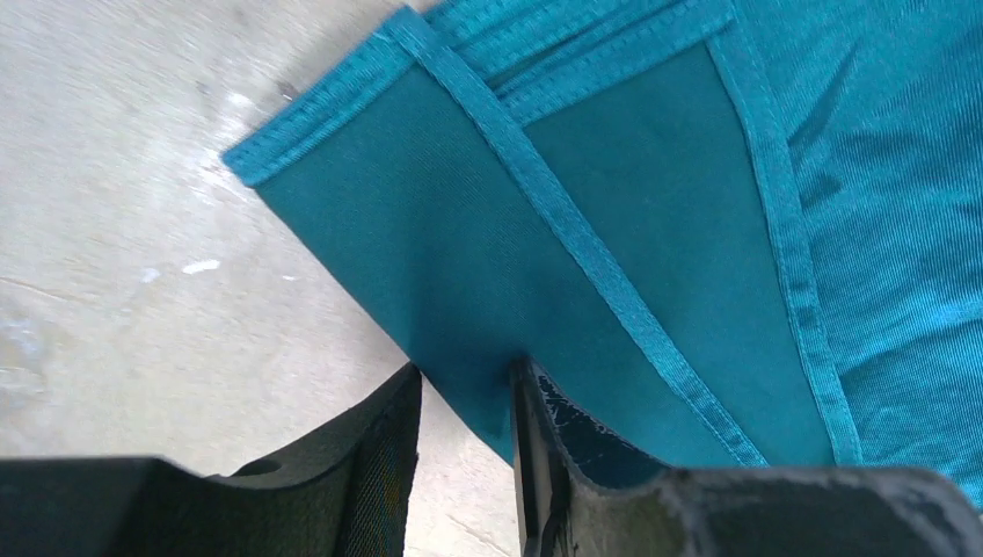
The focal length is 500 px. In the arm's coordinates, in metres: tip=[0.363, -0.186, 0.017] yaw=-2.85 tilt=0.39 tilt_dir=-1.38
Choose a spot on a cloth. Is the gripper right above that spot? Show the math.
Cloth: pixel (643, 192)
Where the gripper would land: (473, 363)
Gap right in the image ≈ 0.046 m
Gap up in the image ≈ 0.052 m
Image right, in the arm's axes = (cos(yaw), sin(yaw)) = (cos(-2.85), sin(-2.85)) = (-0.958, -0.287)
Image up, in the arm's axes = (-sin(yaw), cos(yaw)) = (0.287, -0.958)
Move = gap right · image right + gap up · image up = 0.046 · (-0.958, -0.287) + 0.052 · (0.287, -0.958) = (-0.029, -0.063) m
Goal = tip + move = (0.363, -0.186) + (-0.029, -0.063) = (0.334, -0.249) m
Distance to move = √((-0.029)² + (-0.063)²) = 0.069 m
Lined up (within 0.02 m)? 0.069 ≥ 0.02, so no
